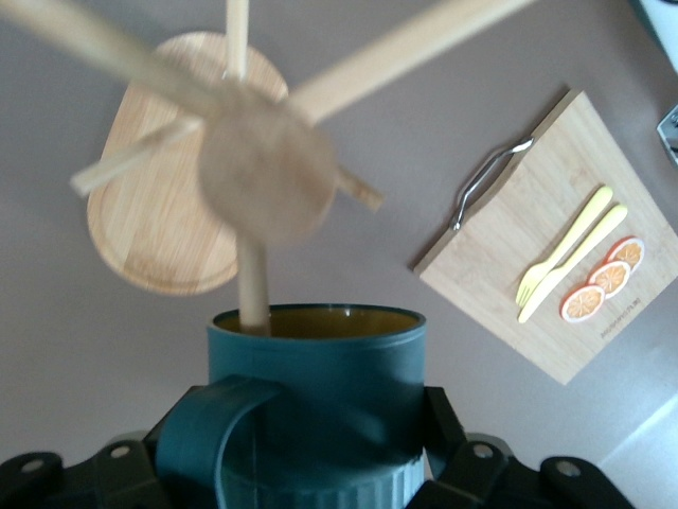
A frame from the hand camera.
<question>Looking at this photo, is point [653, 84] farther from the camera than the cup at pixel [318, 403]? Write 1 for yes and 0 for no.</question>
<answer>1</answer>
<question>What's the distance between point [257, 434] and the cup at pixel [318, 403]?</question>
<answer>0.7 inches</answer>
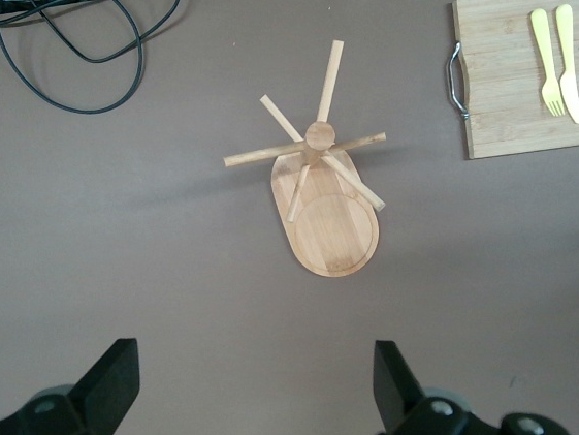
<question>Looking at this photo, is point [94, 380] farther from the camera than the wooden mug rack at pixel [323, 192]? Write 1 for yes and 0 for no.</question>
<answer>0</answer>
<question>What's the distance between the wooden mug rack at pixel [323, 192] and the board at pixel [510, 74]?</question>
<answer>12.9 inches</answer>
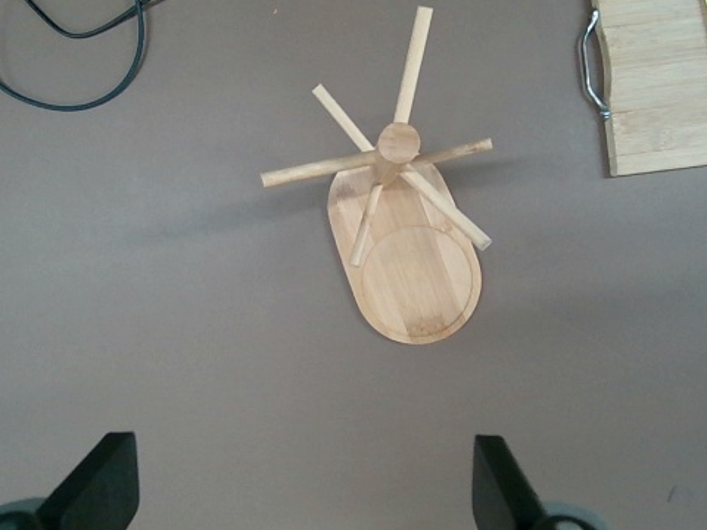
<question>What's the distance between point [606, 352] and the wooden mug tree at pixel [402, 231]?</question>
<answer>10.3 inches</answer>
